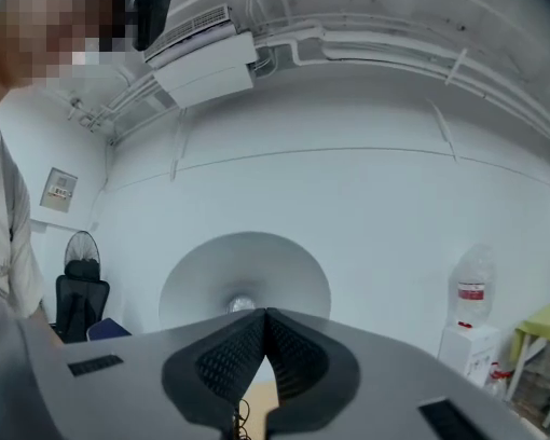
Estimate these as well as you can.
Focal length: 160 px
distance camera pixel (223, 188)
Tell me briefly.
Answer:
From the viewpoint of this photo, pixel (223, 188) is 1.315 metres away.
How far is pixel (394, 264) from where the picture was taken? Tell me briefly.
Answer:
Measured from the camera, pixel (394, 264) is 0.901 metres away.
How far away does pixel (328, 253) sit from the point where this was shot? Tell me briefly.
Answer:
The depth of pixel (328, 253) is 1.012 metres.
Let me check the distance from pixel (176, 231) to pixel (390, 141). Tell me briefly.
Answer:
The estimated distance from pixel (390, 141) to pixel (176, 231) is 1.973 metres.
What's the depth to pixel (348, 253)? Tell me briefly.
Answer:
Along the camera's viewing axis, pixel (348, 253) is 0.985 metres out.
